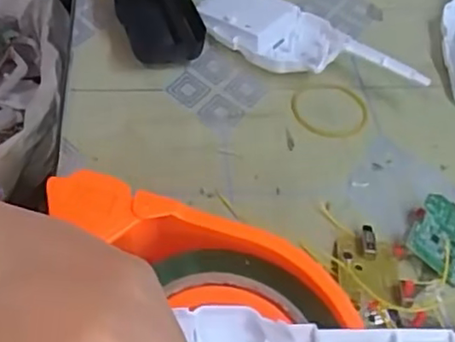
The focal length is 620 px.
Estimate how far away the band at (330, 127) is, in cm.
39.9
